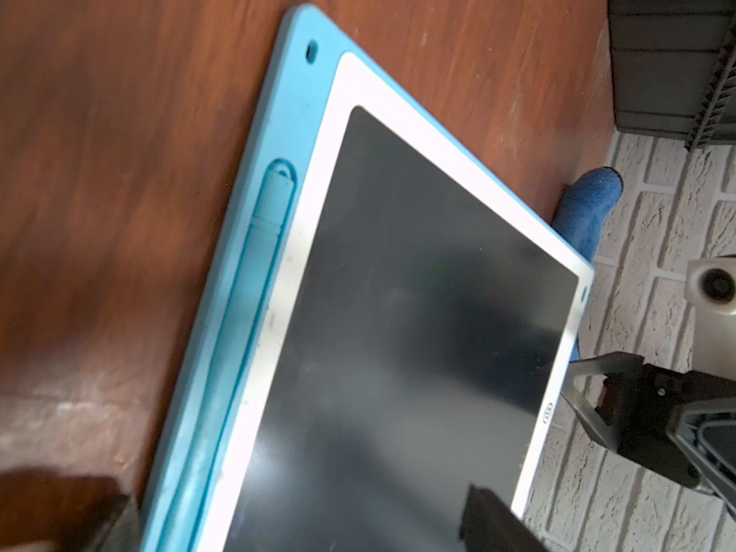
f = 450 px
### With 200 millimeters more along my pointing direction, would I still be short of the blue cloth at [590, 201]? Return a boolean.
true

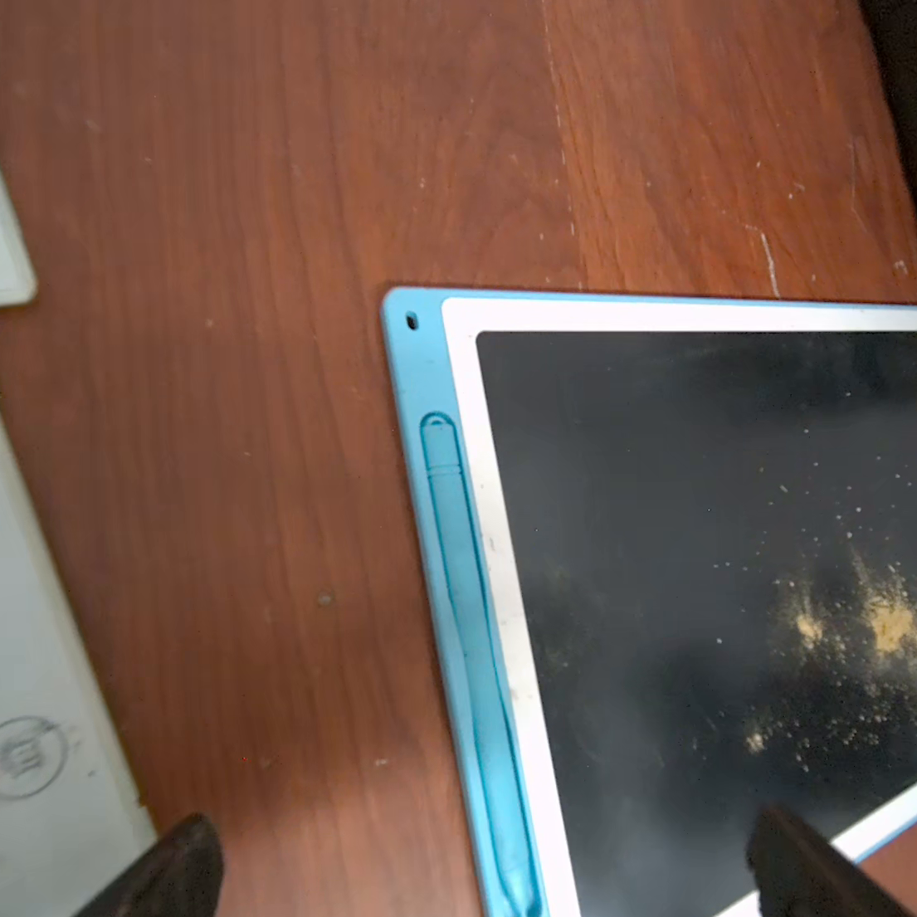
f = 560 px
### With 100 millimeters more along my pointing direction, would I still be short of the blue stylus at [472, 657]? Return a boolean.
false

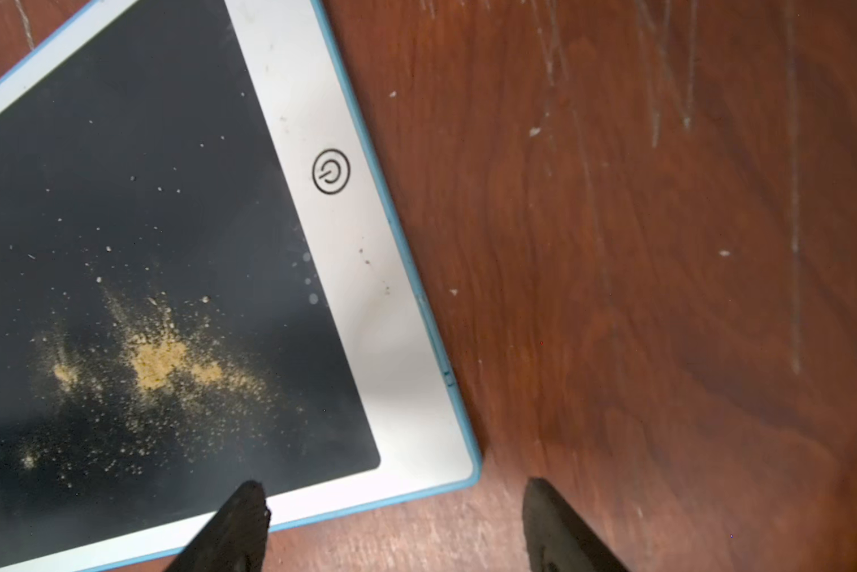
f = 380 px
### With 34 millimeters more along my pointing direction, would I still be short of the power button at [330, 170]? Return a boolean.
true

